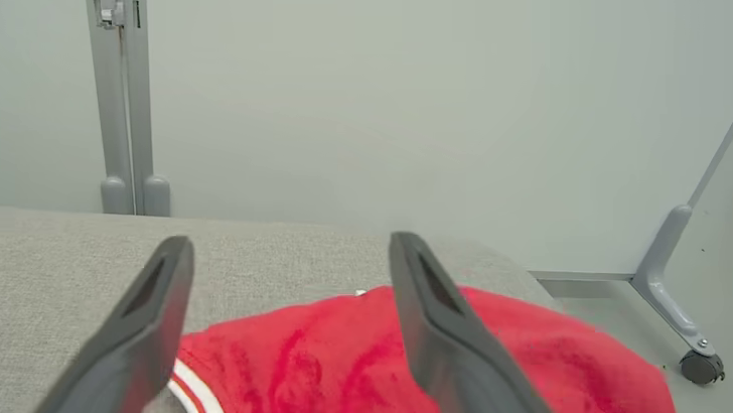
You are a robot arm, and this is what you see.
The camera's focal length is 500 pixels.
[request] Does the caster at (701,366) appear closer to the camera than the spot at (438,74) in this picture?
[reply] no
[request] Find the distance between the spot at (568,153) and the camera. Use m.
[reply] about 0.854 m
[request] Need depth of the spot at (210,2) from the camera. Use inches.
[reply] about 23.3 in
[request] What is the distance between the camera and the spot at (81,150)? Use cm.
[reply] about 64.6 cm
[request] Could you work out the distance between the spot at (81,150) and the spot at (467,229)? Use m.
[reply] about 0.628 m
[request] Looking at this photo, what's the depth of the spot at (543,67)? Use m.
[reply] about 0.759 m
